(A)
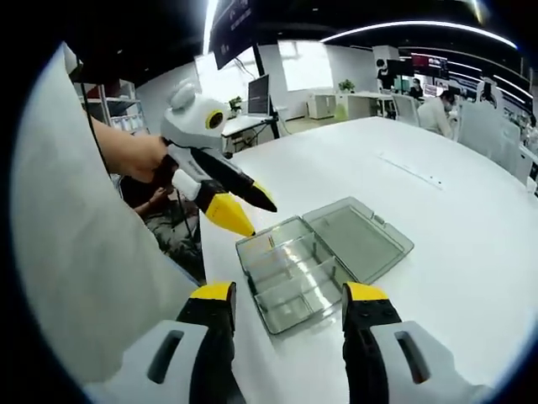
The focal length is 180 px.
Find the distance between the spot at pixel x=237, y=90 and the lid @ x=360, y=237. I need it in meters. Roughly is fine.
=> I get 4.4 meters.
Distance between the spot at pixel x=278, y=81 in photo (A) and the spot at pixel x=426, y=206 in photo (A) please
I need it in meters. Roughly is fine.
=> ~4.7 meters
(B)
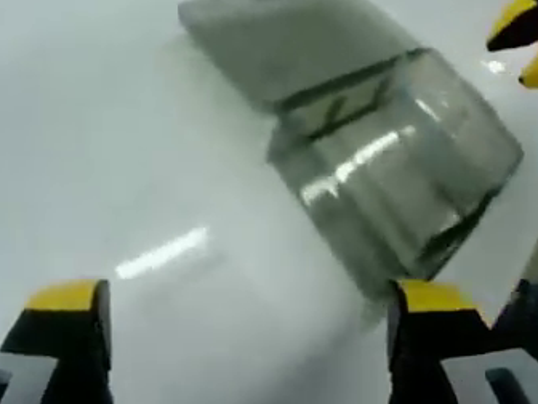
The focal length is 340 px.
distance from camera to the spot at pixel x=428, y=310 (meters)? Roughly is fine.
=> Approximately 0.1 meters.
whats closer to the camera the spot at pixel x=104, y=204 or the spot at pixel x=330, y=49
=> Closer: the spot at pixel x=104, y=204
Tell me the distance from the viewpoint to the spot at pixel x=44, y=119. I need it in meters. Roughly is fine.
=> It's 0.2 meters away.
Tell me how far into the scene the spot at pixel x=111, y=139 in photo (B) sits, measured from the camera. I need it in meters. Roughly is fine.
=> 0.2 meters.
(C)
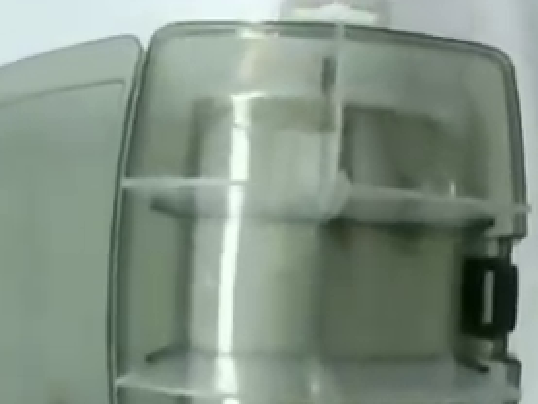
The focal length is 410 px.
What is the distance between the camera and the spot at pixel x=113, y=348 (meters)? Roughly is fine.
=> It's roughly 0.1 meters from the lens.
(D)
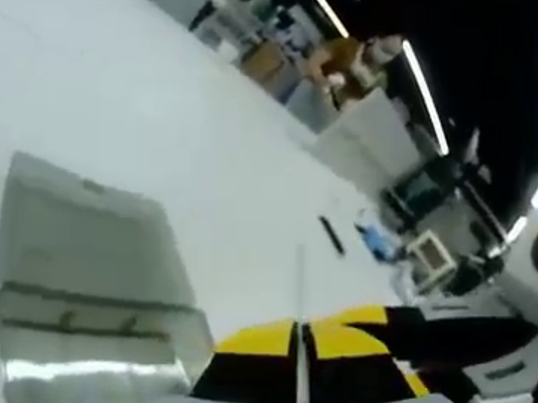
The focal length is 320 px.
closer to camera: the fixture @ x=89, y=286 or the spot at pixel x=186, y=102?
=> The fixture @ x=89, y=286 is closest.
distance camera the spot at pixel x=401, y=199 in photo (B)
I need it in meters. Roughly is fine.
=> Estimated at 0.2 meters.
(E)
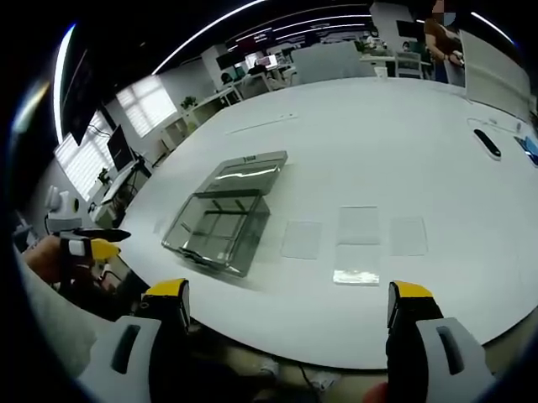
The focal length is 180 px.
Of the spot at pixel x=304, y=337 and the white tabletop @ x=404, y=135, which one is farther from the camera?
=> The white tabletop @ x=404, y=135 sits farther back.
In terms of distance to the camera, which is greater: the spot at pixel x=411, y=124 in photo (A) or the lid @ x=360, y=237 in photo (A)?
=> the spot at pixel x=411, y=124 in photo (A)
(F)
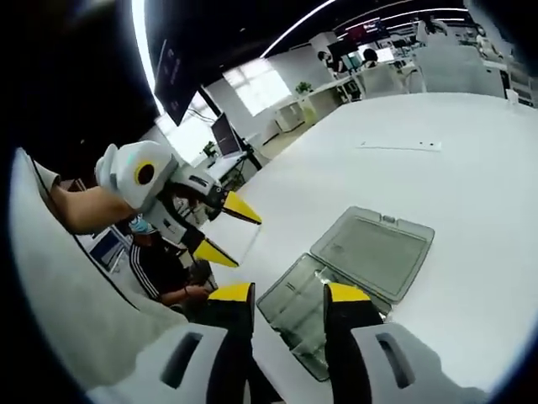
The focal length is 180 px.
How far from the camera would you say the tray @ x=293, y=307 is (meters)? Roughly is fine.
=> 0.2 meters, roughly.
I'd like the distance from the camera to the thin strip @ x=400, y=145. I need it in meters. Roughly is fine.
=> Around 0.4 meters.
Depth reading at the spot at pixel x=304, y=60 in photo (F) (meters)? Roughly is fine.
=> I'd estimate 4.1 meters.
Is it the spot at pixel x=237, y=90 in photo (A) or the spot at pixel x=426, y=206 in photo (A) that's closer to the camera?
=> It's the spot at pixel x=426, y=206 in photo (A).
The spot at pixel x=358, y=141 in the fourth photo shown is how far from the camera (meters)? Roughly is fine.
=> I'd say 1.3 meters.
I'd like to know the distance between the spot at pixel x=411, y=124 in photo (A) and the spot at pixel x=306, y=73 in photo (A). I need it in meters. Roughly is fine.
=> They're about 3.6 meters apart.
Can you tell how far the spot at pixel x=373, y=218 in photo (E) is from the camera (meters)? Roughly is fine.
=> Depth: 0.2 meters.
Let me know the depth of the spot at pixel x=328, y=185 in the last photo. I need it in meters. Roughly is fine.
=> Close to 0.5 meters.
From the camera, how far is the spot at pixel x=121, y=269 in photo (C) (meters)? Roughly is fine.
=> Roughly 0.1 meters.
